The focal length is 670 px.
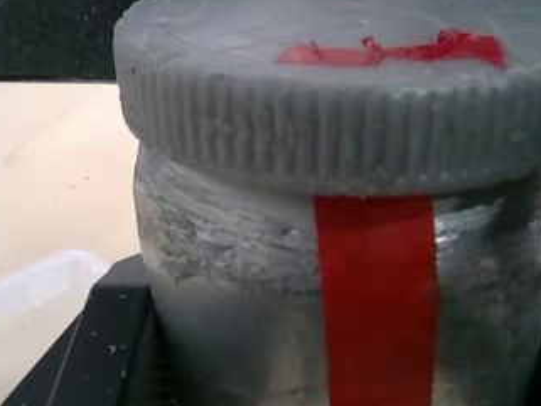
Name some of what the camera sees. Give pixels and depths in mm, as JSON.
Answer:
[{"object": "jar", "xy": [354, 391], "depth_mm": 61}]

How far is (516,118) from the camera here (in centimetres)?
5.4

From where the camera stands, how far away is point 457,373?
61 mm

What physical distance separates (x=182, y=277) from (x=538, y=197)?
0.111 feet

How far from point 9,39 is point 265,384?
0.169 ft

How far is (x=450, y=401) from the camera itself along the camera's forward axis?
6.3 cm

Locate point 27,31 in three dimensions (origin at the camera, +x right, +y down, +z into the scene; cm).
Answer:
(-2.9, -2.1, 8.1)

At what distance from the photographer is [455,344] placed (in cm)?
6.0

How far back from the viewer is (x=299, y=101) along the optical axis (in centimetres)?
5.3

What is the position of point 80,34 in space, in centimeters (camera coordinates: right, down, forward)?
(-2.4, -2.1, 8.6)

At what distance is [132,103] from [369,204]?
24mm

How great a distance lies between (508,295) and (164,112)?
0.035 m

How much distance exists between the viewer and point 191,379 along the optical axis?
0.230 feet

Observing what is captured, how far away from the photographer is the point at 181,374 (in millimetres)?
72

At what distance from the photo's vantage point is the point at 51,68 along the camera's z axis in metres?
0.085
